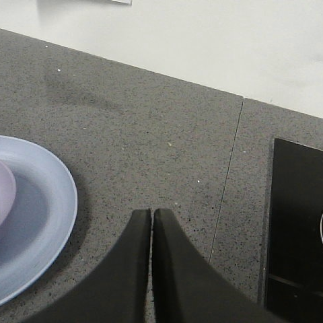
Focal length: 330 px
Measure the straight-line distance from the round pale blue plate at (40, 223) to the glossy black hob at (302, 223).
about 29.8 cm

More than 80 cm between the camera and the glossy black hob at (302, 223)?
no

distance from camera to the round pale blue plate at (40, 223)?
about 35.1 cm

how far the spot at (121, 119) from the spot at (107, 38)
about 19.4 cm

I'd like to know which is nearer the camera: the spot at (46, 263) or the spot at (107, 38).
the spot at (46, 263)

